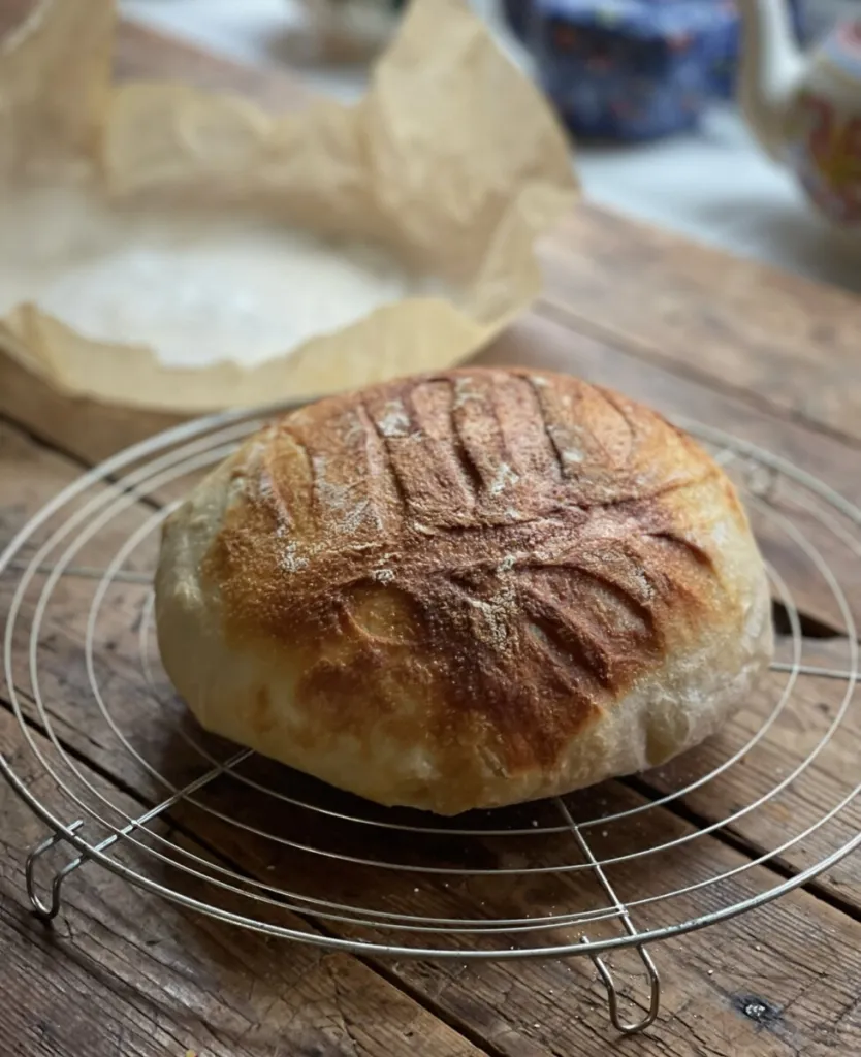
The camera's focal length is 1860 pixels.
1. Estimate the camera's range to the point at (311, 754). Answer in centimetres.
Looks like 63.0 centimetres.
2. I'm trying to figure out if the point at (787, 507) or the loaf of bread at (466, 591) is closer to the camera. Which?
The loaf of bread at (466, 591), I think.
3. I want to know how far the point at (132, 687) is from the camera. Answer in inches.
I'd estimate 28.2 inches.
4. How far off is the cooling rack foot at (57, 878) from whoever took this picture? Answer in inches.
The cooling rack foot at (57, 878) sits about 24.1 inches away.
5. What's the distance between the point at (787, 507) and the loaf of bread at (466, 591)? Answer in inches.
Estimated: 9.9 inches.
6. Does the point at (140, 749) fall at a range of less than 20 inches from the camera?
nope
